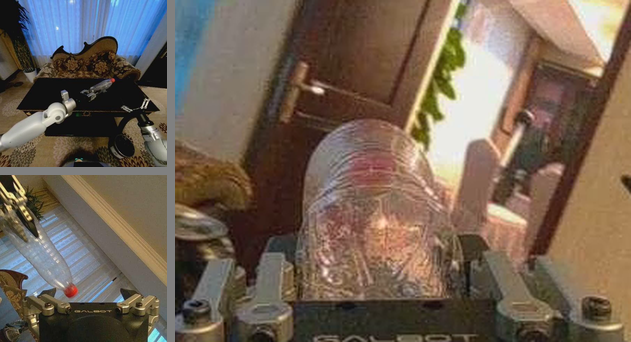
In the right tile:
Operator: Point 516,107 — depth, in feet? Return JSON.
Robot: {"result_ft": 14}
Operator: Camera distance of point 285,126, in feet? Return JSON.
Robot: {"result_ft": 7}
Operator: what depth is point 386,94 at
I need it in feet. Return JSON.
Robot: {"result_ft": 9}
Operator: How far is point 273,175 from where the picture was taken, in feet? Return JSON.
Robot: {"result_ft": 8}
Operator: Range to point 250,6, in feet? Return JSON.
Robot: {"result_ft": 8}
